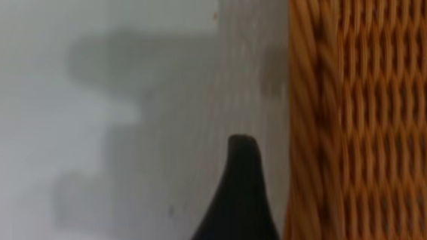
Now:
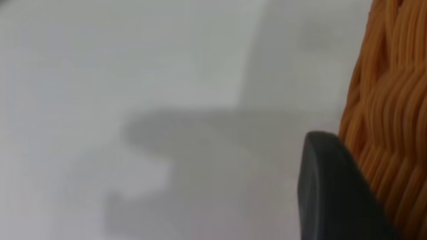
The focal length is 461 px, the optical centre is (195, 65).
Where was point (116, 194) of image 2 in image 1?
[77, 60]
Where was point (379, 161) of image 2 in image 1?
on the gripper
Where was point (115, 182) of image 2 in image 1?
[80, 44]
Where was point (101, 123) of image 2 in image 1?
out of view
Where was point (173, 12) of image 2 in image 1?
out of view
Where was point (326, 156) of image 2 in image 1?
on the gripper
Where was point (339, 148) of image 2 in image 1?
on the gripper
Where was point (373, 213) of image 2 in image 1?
on the gripper
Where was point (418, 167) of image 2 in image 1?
on the gripper
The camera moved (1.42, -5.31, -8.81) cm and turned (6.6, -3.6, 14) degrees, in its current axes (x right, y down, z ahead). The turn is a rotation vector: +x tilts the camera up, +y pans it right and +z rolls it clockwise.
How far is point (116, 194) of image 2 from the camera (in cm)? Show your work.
Same point in image 1: (77, 60)
Lens distortion: small
Corrected for the turn = (77, 60) rotated by (-6.6, 3.6, -14) degrees = (115, 138)
Parallax in y = 138 − 194 = -56 px
Pixels from centre = 138 − 65 = 73 px
Depth = (focal length × move down − pixels from centre × move ahead) ÷ parallax = (461 × (-5.31) − 73 × (-8.81)) ÷ (-56) = (-2447.91 − (-643.13)) ÷ (-56) = -1804.78 ÷ (-56) = 32.2 cm
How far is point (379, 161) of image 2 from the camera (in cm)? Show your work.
Same point in image 1: it moves with the camera, so can't triangulate
Estimated depth ≈ 12.5 cm
